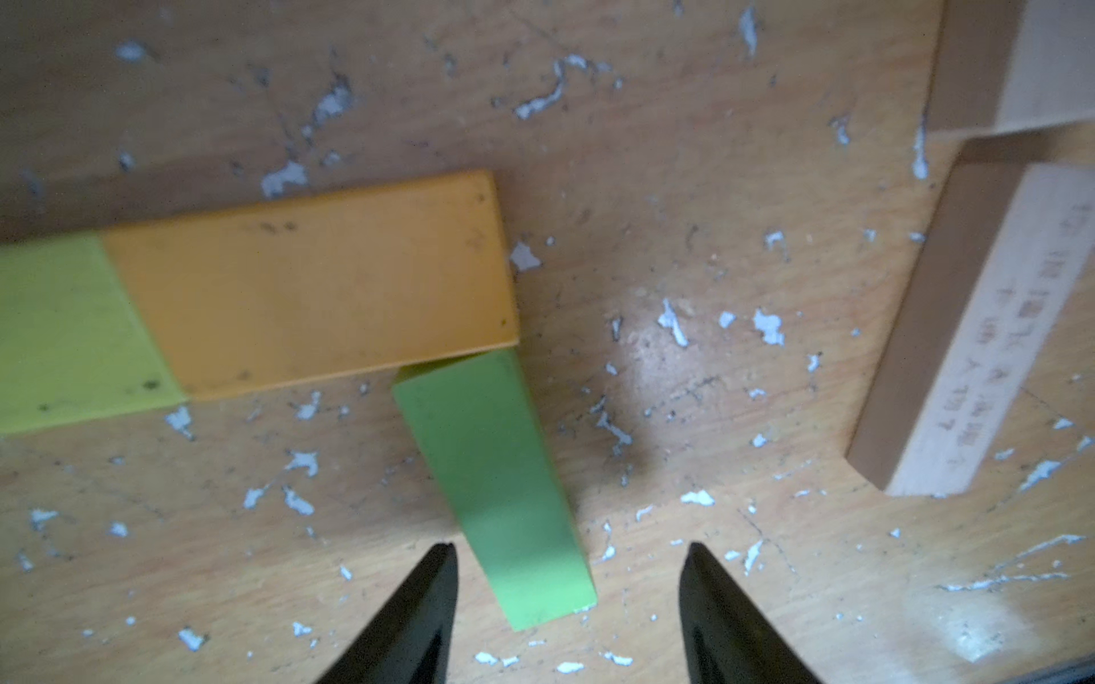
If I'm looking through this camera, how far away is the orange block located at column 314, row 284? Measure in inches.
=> Looks like 2.6 inches.
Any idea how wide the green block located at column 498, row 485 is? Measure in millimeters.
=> Maybe 25 millimeters.
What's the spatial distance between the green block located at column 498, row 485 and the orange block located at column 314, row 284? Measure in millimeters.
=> Roughly 52 millimeters in a straight line.
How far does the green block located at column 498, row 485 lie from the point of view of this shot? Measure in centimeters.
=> 8.4 centimeters.
